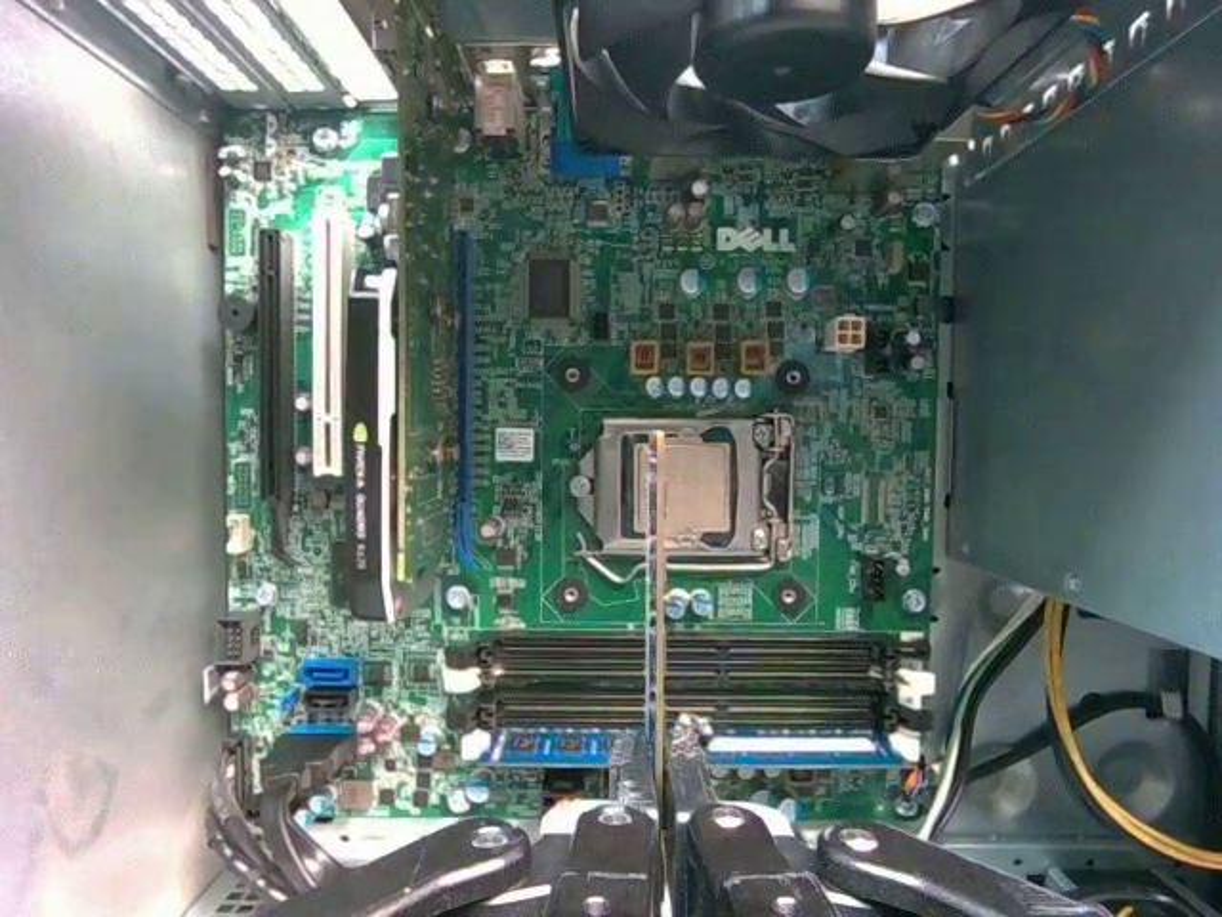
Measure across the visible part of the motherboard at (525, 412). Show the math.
True span ≈ 24.3 cm
Endpoints: (226, 406), (934, 422)
Span in pixels = √((934 − 226)² + (422 − 406)²) = 708 px
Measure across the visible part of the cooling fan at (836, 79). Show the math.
True span ≈ 9.4 cm
Endpoints: (569, 79), (1001, 79)
Span in pixels = 1001 − 569 = 432 px
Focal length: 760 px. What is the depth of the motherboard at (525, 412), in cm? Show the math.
Distance = focal length × true span / span in pixels = 760 × 24.3 / 708 = 26.1 cm
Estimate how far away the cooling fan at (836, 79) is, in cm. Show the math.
Distance = focal length × true span / span in pixels = 760 × 9.4 / 432 = 16.5 cm
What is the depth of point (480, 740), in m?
0.24
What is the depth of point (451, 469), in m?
0.24
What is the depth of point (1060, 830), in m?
0.28
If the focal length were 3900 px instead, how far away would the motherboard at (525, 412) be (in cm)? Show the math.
Distance = focal length × true span / span in pixels = 3900 × 24.3 / 708 = 133.9 cm
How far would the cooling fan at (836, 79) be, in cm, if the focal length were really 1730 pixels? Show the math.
Distance = focal length × true span / span in pixels = 1730 × 9.4 / 432 = 37.6 cm
